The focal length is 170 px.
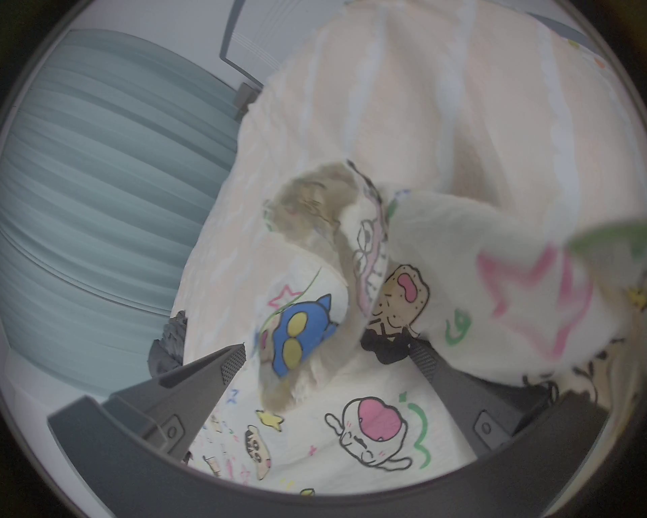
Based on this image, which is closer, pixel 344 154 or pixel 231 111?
pixel 344 154

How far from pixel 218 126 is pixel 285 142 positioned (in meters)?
1.274

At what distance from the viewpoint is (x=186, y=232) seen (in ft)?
3.386

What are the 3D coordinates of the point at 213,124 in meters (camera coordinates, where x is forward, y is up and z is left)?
(0.896, 0.927, 0.760)

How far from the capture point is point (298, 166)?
0.551 ft

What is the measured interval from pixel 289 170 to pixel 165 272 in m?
1.431

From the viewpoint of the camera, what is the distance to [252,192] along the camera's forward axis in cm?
25.4

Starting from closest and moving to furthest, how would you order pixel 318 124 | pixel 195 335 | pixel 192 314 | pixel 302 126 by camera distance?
pixel 318 124 → pixel 302 126 → pixel 195 335 → pixel 192 314

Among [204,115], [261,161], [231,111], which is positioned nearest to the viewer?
[261,161]

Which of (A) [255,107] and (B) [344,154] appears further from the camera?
(A) [255,107]

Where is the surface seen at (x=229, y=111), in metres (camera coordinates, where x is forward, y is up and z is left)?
(0.919, 1.052, 0.666)

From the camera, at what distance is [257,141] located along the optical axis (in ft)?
0.885

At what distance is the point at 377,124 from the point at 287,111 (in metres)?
0.151

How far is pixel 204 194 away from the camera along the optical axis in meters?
1.023

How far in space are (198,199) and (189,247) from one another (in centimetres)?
35.2

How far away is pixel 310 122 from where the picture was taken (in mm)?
143

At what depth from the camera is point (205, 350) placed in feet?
0.705

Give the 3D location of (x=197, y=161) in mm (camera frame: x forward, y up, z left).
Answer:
(911, 646, 839)

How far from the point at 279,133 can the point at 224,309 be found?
0.243m

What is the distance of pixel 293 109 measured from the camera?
0.159 metres

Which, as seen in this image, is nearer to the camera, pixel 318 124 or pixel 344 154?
pixel 344 154

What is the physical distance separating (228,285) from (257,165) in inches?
7.84

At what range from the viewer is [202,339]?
241 millimetres
